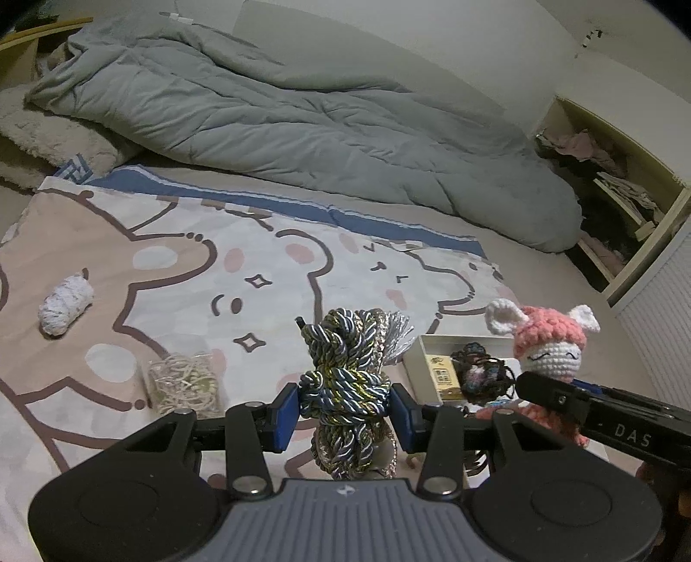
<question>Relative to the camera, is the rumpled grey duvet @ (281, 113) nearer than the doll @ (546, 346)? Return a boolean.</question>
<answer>False</answer>
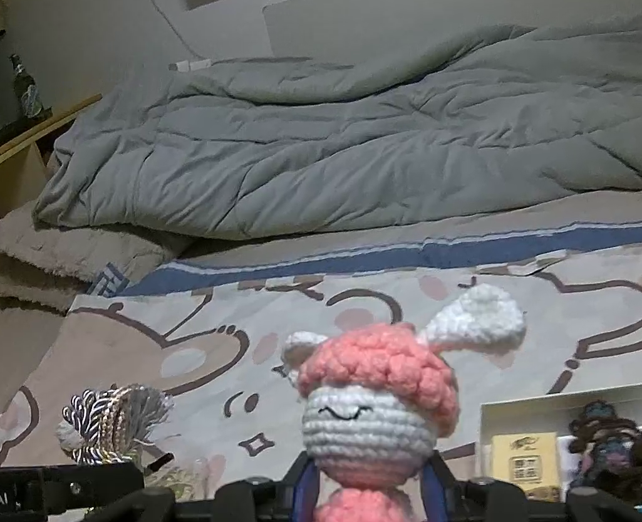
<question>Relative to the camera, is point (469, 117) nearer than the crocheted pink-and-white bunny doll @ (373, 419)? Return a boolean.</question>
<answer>False</answer>
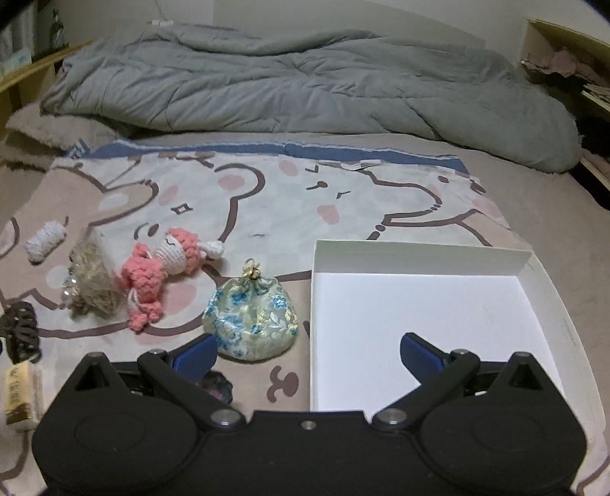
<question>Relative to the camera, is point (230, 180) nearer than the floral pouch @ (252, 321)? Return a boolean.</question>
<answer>False</answer>
